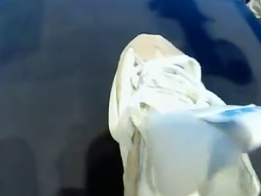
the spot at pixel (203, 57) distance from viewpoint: 265mm
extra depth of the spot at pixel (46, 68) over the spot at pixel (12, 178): 69mm
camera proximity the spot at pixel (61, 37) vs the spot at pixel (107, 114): the spot at pixel (107, 114)
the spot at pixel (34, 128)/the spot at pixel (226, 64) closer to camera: the spot at pixel (34, 128)
